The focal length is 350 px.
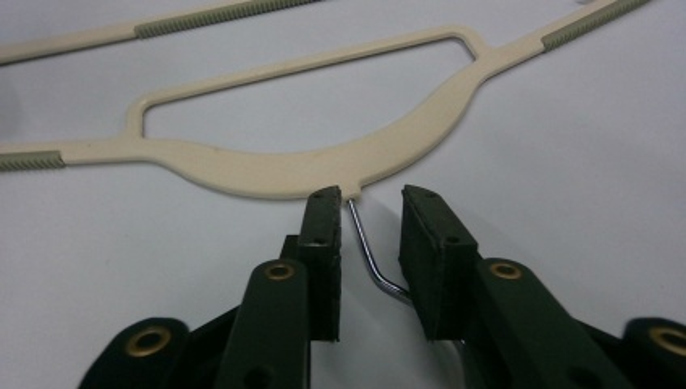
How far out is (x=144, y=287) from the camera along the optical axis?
0.11 meters

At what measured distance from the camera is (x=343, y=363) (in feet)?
0.31

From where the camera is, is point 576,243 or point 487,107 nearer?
point 576,243

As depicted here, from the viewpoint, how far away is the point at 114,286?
109mm

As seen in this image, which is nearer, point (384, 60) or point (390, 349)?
point (390, 349)

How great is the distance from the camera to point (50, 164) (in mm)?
135

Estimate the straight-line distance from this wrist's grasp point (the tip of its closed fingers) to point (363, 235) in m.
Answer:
0.02

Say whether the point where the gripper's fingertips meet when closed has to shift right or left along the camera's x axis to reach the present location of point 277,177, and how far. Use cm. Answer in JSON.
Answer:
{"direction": "left", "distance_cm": 3.0}

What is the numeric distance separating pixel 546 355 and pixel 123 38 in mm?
213

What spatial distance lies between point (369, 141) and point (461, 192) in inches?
1.50

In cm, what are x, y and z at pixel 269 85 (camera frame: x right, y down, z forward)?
(-3.2, -4.7, 15.3)

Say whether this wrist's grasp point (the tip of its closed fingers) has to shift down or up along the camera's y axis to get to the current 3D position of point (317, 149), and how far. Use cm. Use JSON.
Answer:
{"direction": "up", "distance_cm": 2.3}

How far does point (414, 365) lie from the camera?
0.09 metres

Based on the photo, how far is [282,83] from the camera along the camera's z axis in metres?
0.15

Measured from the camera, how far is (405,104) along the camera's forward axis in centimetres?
14.2

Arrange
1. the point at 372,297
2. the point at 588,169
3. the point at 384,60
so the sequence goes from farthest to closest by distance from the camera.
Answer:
the point at 384,60
the point at 588,169
the point at 372,297

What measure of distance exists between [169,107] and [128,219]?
53 mm

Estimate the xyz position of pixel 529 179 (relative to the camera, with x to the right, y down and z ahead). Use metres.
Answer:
(0.065, -0.005, 0.121)

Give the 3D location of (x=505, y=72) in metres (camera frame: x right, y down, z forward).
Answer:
(0.069, -0.052, 0.148)

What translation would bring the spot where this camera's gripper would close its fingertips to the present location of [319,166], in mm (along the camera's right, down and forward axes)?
(-16, -16, 2)

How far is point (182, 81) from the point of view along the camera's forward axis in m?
0.16

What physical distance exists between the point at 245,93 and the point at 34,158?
0.278 ft

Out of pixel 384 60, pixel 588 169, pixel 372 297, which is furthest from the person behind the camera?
pixel 384 60

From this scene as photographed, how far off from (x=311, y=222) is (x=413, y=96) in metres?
0.09

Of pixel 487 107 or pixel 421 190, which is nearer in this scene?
pixel 421 190

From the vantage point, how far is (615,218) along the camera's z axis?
0.366 feet

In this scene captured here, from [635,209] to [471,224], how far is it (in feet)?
0.17
